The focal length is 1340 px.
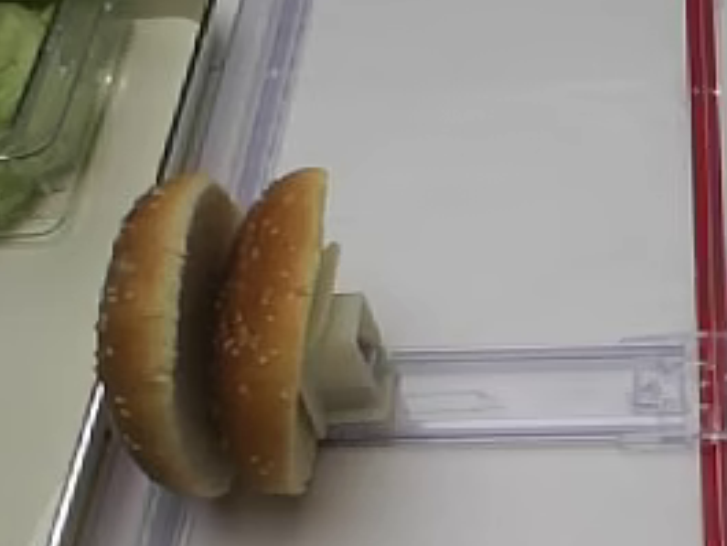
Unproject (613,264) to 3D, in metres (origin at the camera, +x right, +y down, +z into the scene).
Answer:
(0.082, -0.003, 0.439)

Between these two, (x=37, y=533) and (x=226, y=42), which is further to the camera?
(x=226, y=42)

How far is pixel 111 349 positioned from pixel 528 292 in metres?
0.15

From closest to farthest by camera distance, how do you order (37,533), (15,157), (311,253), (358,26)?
(311,253) → (37,533) → (15,157) → (358,26)

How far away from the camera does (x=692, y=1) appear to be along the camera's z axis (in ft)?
1.69

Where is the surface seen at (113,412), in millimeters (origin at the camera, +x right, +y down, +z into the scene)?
(-63, 36, 357)

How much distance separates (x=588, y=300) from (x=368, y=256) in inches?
3.11

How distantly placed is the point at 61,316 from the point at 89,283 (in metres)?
0.01

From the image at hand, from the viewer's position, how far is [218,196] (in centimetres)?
38.4

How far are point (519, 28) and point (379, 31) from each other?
0.183 ft

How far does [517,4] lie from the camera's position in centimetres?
53.5

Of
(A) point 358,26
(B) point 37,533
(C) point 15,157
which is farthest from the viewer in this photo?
(A) point 358,26

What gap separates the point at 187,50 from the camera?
0.55 m

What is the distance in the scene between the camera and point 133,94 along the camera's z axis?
0.54 metres

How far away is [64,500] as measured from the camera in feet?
1.30

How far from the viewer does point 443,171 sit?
483mm

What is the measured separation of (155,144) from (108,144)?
0.02m

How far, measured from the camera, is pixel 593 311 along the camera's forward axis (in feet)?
1.40

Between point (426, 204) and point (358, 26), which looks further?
point (358, 26)

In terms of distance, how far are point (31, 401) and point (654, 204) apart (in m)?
0.21

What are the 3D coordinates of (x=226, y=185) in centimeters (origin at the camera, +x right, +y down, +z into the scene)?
(-4.8, -3.1, 49.8)

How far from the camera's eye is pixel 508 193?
46.9 cm
